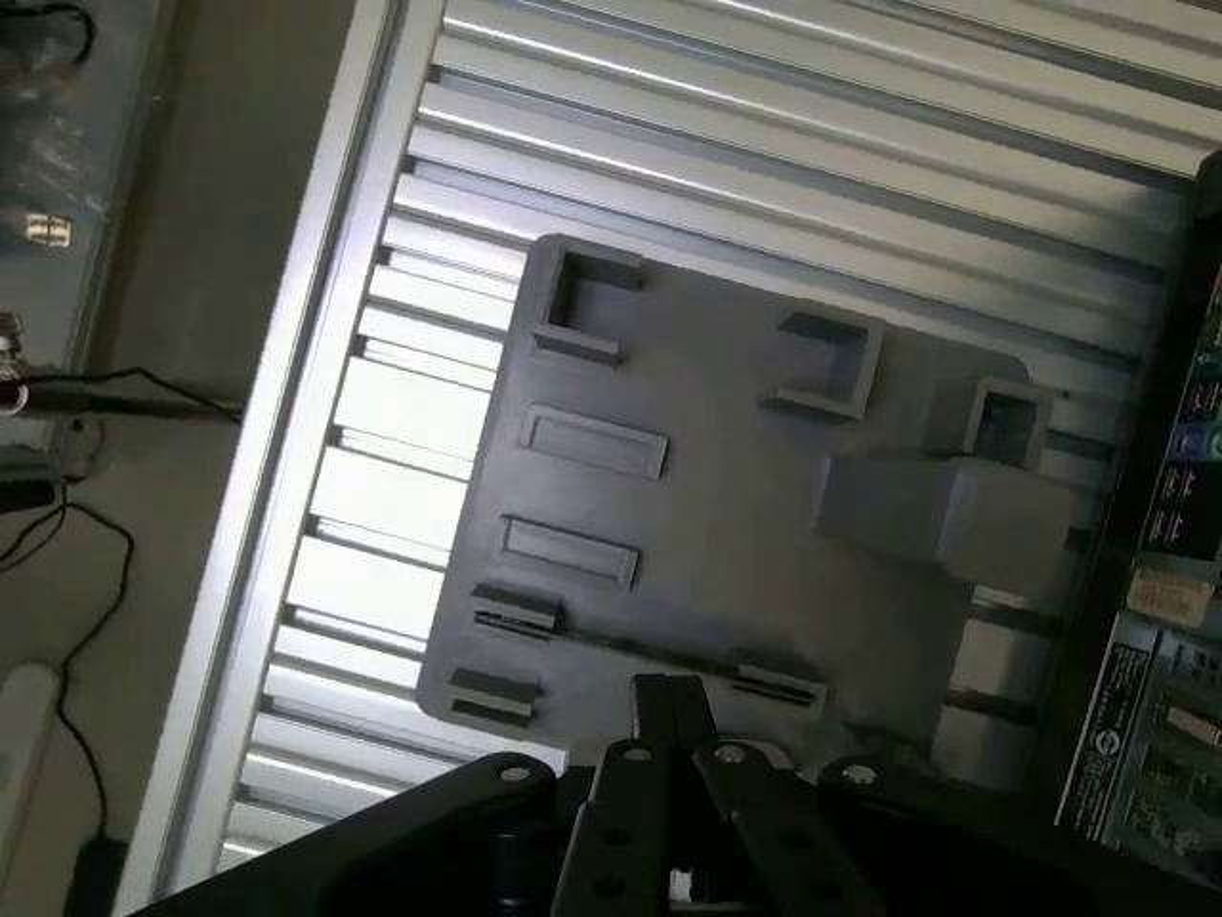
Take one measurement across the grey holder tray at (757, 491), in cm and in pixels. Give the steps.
Physical size ≈ 21.5 cm
Opposite edges: (475, 470), (968, 597)
Size in the image = √((968 - 475)² + (597 - 470)²) = 509 px
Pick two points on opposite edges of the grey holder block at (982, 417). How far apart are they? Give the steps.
Physical size ≈ 4.4 cm
Opposite edges: (928, 409), (1047, 428)
Size in the image = √((1047 - 928)² + (428 - 409)²) = 121 px
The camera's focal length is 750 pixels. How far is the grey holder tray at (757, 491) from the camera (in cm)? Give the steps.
Distance = focal length × physical size / size in the image = 750 × 21.5 / 509 = 31.7 cm
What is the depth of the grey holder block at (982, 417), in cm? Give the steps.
Distance = focal length × physical size / size in the image = 750 × 4.4 / 121 = 27.3 cm
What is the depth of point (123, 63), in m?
1.010
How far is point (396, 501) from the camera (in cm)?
32.0
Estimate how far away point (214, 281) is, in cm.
111.2
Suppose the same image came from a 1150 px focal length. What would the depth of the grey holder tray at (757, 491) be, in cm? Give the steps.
Distance = focal length × physical size / size in the image = 1150 × 21.5 / 509 = 48.6 cm
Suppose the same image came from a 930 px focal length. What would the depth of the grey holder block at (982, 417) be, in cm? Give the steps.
Distance = focal length × physical size / size in the image = 930 × 4.4 / 121 = 33.8 cm
